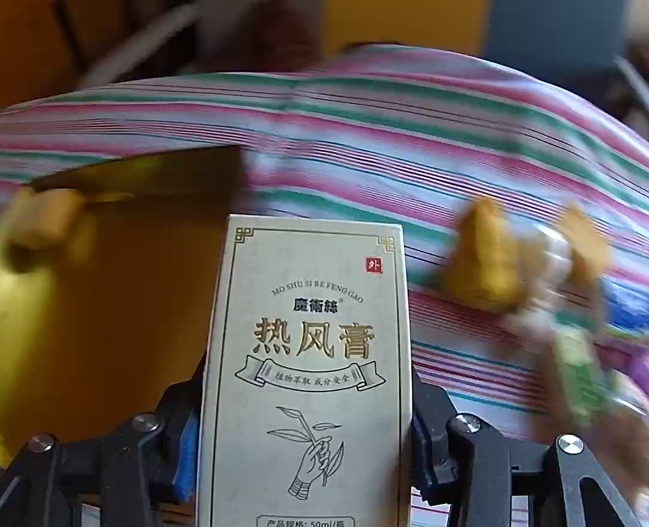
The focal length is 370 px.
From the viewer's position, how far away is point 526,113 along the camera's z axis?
33.7 centimetres

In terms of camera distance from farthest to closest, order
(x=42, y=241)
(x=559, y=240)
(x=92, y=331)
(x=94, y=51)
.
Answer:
(x=94, y=51) > (x=42, y=241) > (x=92, y=331) > (x=559, y=240)

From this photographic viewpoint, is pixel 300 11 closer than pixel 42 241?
No

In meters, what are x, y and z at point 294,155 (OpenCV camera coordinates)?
(-0.030, -0.110, 0.364)

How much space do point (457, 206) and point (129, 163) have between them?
309 millimetres

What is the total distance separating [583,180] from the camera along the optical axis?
32.8 centimetres

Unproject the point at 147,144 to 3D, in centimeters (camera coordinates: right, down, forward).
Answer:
(-21.3, -14.4, 39.2)

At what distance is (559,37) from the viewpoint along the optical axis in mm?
602

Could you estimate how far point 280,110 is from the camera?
404 millimetres

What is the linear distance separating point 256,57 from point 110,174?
577 mm

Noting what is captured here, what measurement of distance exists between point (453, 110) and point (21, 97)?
119.4 cm

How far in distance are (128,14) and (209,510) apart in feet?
5.260

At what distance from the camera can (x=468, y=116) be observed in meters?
0.360

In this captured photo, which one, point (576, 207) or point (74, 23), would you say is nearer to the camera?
point (576, 207)

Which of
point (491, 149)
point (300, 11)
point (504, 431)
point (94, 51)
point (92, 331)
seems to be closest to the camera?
point (504, 431)

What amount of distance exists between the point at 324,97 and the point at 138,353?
0.338 metres

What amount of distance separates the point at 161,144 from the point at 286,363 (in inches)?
15.26

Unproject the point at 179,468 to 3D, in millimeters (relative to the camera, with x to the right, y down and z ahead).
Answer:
(-31, 45, 66)

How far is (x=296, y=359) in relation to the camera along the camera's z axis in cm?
9.0

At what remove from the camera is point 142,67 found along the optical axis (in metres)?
0.736

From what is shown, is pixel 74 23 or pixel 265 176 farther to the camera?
pixel 74 23

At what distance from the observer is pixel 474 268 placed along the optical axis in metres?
0.234

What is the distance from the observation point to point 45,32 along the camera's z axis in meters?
0.741
